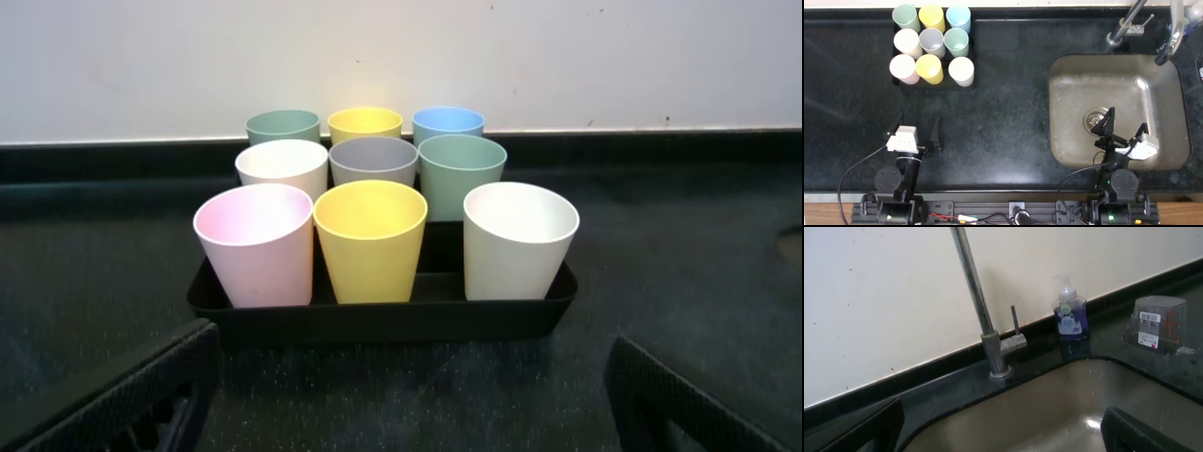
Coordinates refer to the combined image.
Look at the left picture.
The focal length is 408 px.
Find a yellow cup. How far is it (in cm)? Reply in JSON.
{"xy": [370, 239], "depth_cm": 24.3}
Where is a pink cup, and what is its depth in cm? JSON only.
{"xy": [255, 245], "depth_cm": 23.7}
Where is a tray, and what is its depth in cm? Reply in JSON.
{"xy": [375, 319], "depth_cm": 27.1}
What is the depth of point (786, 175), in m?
0.532
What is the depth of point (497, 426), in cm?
23.6
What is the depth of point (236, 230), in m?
0.288
